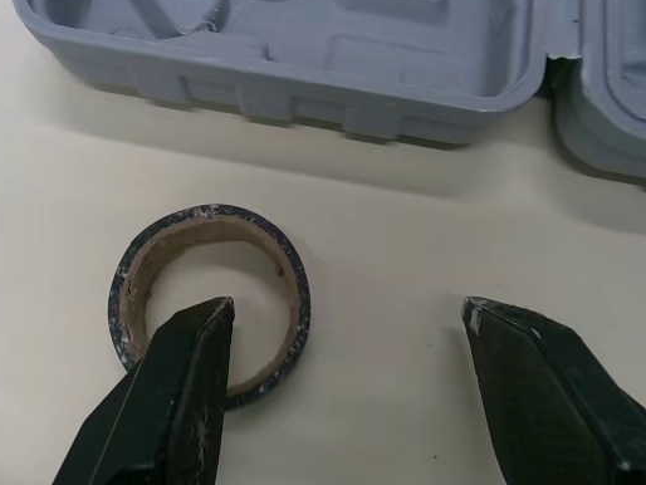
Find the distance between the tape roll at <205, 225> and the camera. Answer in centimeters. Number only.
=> 10.5
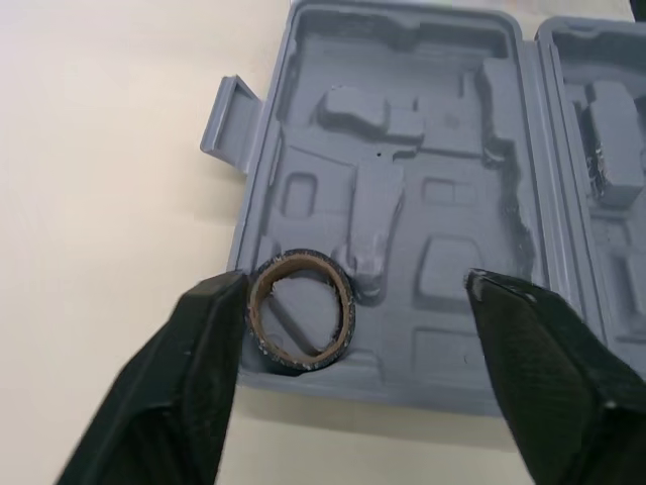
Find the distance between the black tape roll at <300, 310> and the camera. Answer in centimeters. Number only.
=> 14.7
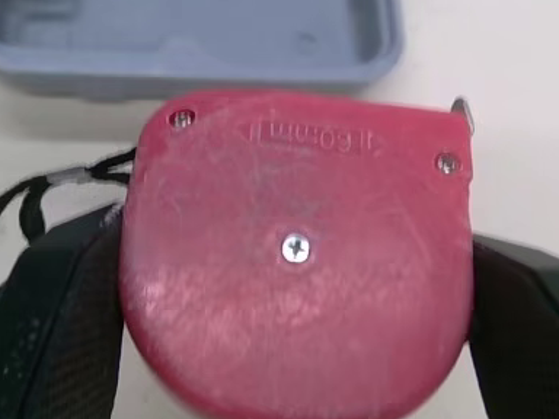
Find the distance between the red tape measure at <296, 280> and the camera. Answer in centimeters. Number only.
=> 8.8
